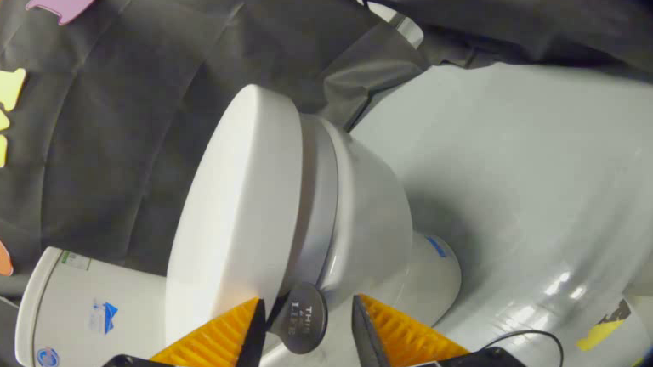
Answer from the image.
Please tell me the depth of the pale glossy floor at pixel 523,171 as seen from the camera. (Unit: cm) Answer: 43.9 centimetres.
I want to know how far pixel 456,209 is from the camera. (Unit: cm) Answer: 54.1 centimetres.
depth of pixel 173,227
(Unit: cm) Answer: 96.8 centimetres.
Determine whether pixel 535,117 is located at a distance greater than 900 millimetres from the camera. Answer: No.
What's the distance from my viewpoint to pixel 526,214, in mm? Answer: 400 millimetres.
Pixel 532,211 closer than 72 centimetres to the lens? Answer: Yes.
